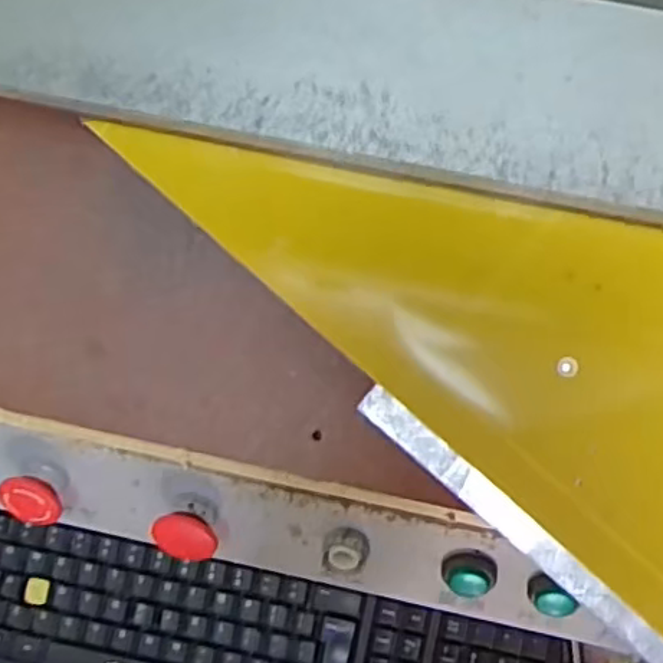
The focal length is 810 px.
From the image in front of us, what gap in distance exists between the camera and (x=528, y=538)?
34.1 cm

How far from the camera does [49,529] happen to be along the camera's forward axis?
54.9 centimetres

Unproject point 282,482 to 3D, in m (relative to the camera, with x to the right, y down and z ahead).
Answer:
(-0.028, 0.086, 0.460)

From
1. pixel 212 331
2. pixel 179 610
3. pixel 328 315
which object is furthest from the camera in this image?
pixel 328 315

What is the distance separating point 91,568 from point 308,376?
237mm

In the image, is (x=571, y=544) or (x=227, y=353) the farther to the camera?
(x=227, y=353)

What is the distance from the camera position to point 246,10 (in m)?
0.36

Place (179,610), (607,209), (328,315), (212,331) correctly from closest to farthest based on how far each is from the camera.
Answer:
(607,209), (212,331), (179,610), (328,315)

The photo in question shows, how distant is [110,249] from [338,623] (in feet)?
0.95

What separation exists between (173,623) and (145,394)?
18.8cm

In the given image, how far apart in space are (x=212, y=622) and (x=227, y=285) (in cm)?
24.5

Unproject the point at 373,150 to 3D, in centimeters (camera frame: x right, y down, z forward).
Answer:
(1.8, -7.7, 34.7)

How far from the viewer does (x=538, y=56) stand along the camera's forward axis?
349mm

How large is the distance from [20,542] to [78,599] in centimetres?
5.6

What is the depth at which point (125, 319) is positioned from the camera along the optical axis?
18.33 inches

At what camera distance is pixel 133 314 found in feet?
1.51

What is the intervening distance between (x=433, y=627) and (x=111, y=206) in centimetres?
34.5

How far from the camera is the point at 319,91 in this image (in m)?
0.35

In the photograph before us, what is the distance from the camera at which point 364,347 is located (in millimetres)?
778

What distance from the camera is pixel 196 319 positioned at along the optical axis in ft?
1.50

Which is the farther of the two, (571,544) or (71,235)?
(71,235)

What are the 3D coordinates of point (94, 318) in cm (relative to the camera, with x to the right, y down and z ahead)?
(-13.7, -0.7, 46.9)

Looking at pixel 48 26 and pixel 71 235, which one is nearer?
pixel 48 26
